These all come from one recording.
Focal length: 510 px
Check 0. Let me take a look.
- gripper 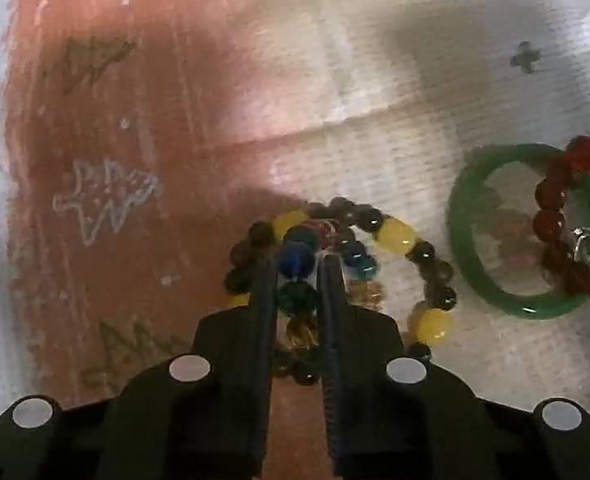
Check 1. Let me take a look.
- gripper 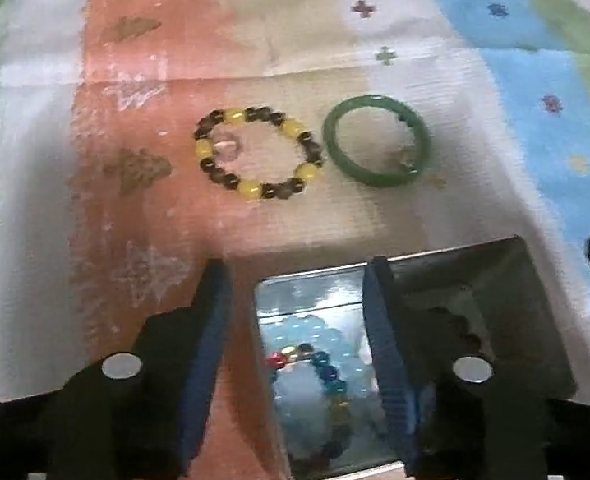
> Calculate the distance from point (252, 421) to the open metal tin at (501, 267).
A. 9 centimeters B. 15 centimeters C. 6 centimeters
B. 15 centimeters
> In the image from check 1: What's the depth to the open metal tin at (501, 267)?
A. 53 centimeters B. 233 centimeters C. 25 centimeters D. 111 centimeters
C. 25 centimeters
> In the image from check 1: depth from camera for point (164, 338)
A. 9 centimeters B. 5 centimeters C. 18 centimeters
A. 9 centimeters
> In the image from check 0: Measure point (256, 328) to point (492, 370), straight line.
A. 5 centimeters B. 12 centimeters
B. 12 centimeters
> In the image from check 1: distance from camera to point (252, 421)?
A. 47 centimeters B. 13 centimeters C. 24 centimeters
C. 24 centimeters
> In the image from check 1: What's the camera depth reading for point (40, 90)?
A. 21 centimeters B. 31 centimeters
B. 31 centimeters
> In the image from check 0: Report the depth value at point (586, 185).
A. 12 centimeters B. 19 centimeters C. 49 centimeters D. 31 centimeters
B. 19 centimeters
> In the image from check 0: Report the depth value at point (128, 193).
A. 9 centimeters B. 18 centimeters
B. 18 centimeters
